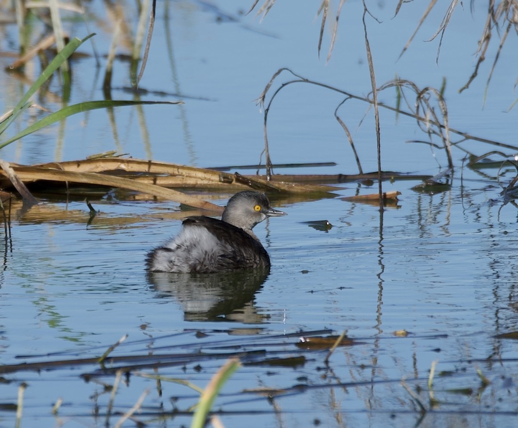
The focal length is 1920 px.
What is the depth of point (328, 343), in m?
8.93
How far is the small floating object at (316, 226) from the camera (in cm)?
1463.3
